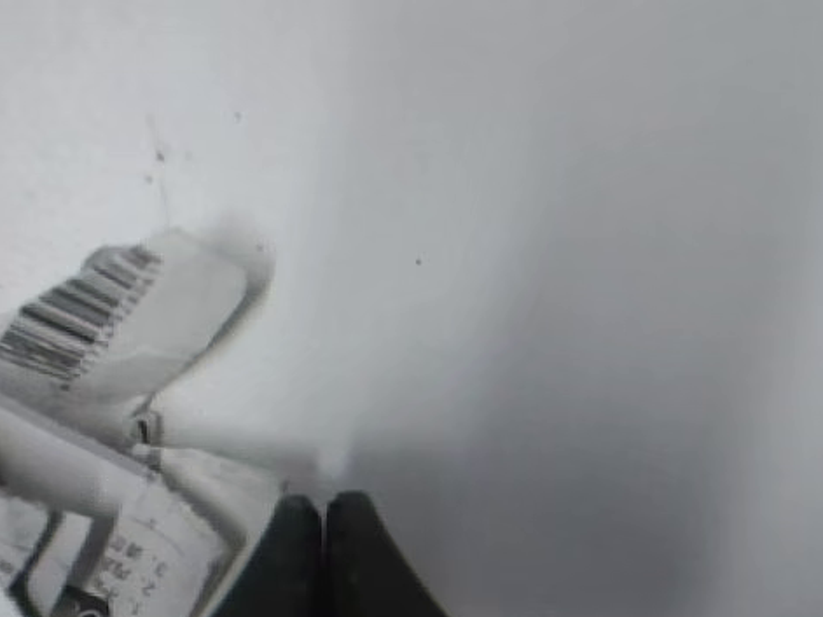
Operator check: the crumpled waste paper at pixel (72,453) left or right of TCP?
left
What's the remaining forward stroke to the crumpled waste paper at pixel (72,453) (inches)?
approximately 1.3 in
